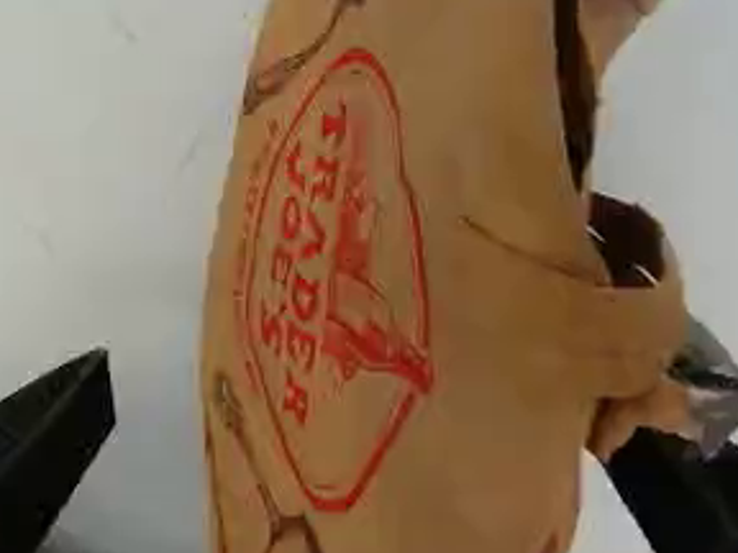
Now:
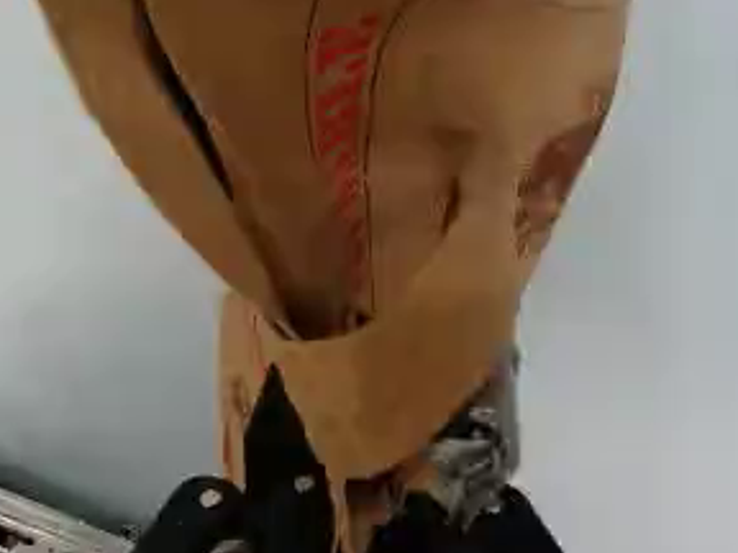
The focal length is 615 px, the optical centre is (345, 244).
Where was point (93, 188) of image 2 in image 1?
[54, 202]
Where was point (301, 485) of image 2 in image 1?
on the gripper
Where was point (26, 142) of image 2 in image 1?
out of view
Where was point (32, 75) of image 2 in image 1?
out of view
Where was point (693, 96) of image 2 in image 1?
out of view
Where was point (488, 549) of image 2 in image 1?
on the gripper
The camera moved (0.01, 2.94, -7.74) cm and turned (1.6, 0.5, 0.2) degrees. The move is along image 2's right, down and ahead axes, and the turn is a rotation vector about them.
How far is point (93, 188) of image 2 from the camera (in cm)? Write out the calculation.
Same point in image 1: (54, 202)
Lens distortion: small
Without the rotation = (54, 202) rotated by (-1.6, -0.5, -0.2) degrees = (48, 220)
Parallax in x = 48 − 93 = -45 px
Pixels from centre = 48 − 345 = -297 px
Depth = (focal length × move right − pixels from centre × move ahead) / parallax = (615 × 0.01 − (-297) × (-7.74)) / (-45) = (6.15 − 2298.78) / (-45) = -2292.63 / (-45) = 50.9 cm
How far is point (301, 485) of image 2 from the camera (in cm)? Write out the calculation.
Same point in image 1: it moves with the camera, so can't triangulate
Depth ≈ 12.5 cm
